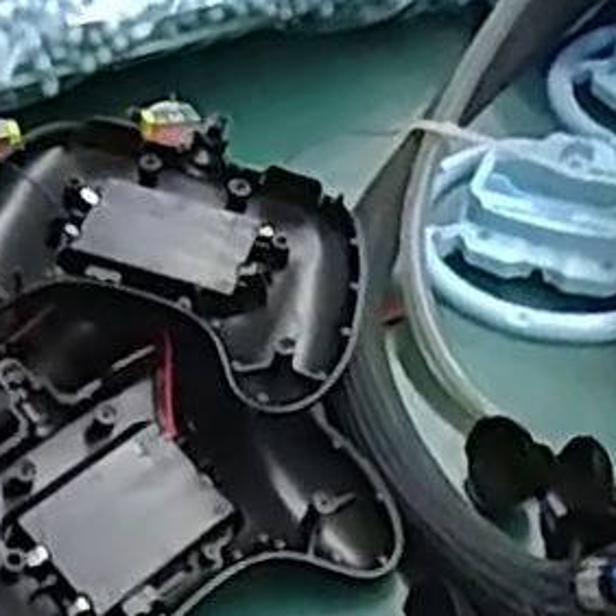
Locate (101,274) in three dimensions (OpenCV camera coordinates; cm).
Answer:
(-6.1, -1.0, 42.6)

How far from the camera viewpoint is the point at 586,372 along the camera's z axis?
1.547ft

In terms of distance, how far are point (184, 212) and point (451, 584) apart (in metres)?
0.141

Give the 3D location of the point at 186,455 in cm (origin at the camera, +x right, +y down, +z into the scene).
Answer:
(-3.4, 4.1, 40.5)

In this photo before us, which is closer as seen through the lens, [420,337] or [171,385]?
[171,385]

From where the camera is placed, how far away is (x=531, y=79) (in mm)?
594

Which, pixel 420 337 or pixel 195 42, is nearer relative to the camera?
pixel 420 337

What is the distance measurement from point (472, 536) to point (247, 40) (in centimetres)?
27.8

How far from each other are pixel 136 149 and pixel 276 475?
0.116 metres

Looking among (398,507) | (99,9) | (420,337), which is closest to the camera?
(398,507)

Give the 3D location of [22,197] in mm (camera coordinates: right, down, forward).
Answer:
(-87, -34, 435)

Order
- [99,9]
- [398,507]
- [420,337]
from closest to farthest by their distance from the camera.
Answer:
[398,507] < [420,337] < [99,9]

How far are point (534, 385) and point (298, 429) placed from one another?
0.301 feet

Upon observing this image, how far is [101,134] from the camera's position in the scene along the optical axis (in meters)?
0.464

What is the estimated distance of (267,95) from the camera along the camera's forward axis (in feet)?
2.006

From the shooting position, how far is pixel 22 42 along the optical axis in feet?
1.776

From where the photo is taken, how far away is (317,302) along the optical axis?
434 mm

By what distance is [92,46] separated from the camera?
1.801ft

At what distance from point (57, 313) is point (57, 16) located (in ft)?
0.519

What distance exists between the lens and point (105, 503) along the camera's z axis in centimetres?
38.7

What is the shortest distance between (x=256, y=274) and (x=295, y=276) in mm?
14

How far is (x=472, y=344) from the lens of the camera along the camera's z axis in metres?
0.480
